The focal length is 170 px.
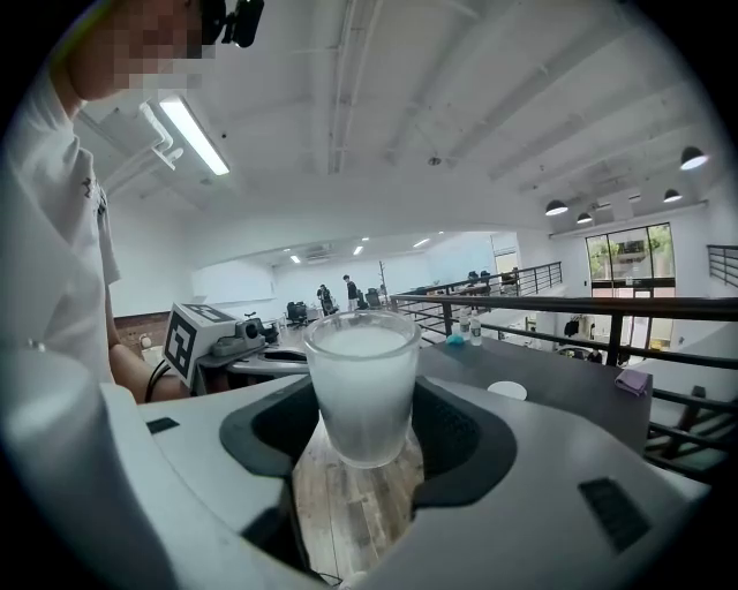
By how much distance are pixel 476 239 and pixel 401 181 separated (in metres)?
4.144

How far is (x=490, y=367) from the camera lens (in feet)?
2.443

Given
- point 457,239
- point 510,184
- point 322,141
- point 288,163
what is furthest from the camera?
point 457,239

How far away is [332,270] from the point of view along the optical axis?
22.728 feet

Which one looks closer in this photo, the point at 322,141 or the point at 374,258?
the point at 322,141

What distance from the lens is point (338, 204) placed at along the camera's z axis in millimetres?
2953

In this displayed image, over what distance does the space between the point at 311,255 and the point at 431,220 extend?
15.534ft

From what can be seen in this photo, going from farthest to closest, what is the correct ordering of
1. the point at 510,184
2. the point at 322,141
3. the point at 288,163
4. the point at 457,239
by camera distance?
the point at 457,239 > the point at 510,184 > the point at 288,163 > the point at 322,141

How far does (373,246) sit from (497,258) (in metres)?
4.619

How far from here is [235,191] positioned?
2.379 meters

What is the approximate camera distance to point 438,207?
3444 mm

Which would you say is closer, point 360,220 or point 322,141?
point 322,141

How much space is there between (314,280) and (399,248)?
11.934ft

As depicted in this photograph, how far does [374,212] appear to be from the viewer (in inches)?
123.02

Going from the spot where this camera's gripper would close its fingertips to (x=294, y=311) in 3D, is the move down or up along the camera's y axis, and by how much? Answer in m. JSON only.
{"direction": "down", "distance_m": 0.736}

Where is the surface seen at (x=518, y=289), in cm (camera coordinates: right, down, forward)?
(469.2, -9.3, 446.0)

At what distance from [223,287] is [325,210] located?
3.523 metres

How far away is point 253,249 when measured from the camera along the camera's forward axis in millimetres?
2665

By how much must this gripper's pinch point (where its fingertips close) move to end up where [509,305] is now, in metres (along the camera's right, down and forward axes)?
(0.969, 0.037, 0.893)

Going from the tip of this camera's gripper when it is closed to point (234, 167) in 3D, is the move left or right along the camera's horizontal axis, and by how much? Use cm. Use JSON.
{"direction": "left", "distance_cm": 213.7}

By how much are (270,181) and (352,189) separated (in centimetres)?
153.2

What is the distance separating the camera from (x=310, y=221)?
2.869m

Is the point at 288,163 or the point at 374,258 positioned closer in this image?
the point at 288,163

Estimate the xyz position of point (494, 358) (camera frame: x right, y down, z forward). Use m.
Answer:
(0.697, 0.367, 0.808)

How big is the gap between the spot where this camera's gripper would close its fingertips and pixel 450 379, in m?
0.850

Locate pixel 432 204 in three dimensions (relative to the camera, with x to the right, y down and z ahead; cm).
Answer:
(139.9, -191.0, 340.4)

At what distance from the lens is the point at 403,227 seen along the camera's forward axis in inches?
129.45
